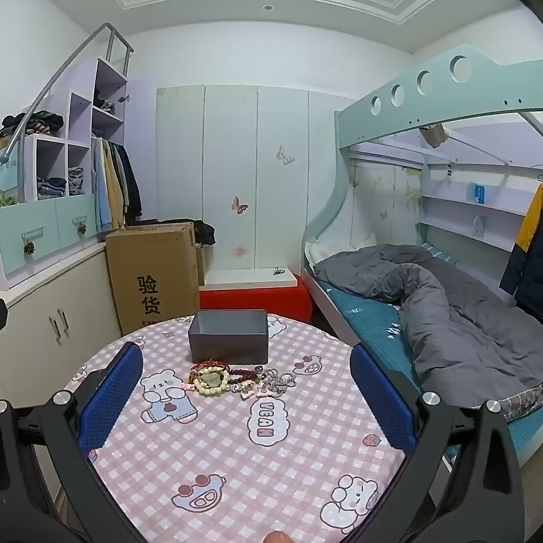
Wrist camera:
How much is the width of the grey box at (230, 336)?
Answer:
139 mm.
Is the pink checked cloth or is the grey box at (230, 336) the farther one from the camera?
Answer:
The grey box.
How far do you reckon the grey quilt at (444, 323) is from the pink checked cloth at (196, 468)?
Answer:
912 mm.
